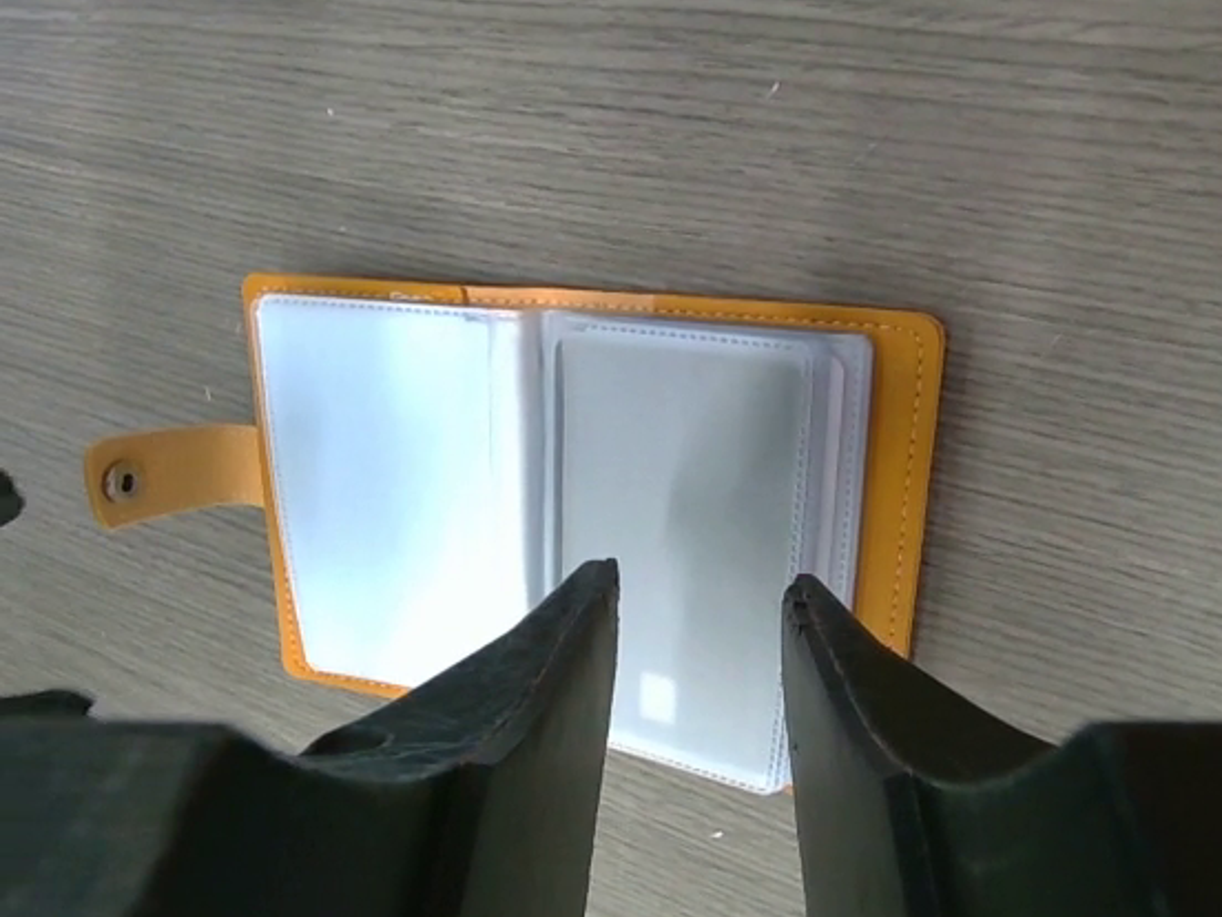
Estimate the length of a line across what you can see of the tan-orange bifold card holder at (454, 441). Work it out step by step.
Real size ≈ 18.0 cm
Edges: (87, 462), (918, 561)
Size in pixels = sqrt((918 - 87)^2 + (561 - 462)^2) = 837 px
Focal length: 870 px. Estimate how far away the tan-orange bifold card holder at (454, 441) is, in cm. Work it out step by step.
Depth = focal length * real size / size in pixels = 870 * 18.0 / 837 = 18.7 cm
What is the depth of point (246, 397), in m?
0.227
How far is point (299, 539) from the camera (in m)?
0.206
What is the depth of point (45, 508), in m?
0.269
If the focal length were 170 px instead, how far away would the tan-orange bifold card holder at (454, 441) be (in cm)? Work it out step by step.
Depth = focal length * real size / size in pixels = 170 * 18.0 / 837 = 3.7 cm
